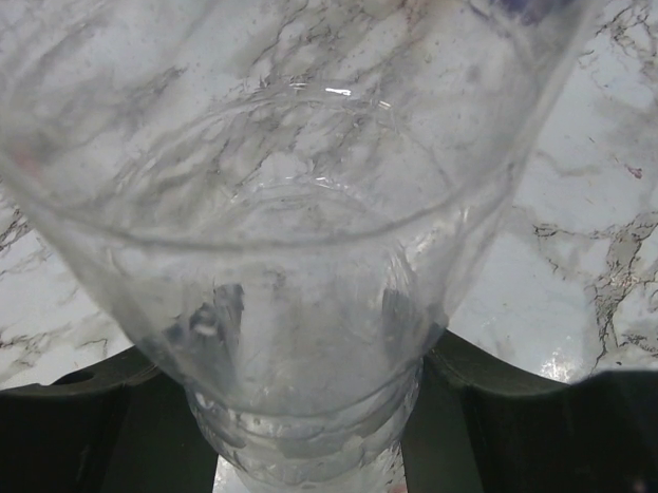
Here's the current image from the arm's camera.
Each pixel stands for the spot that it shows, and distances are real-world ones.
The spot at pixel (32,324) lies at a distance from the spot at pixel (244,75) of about 20.5 centimeters.
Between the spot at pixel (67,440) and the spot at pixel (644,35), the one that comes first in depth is the spot at pixel (67,440).
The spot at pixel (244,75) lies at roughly 28.9 centimeters from the camera.
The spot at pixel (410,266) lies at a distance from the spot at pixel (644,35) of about 22.9 centimeters.
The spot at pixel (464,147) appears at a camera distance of 25.6 centimeters.
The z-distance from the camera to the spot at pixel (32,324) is 23.2 centimeters.
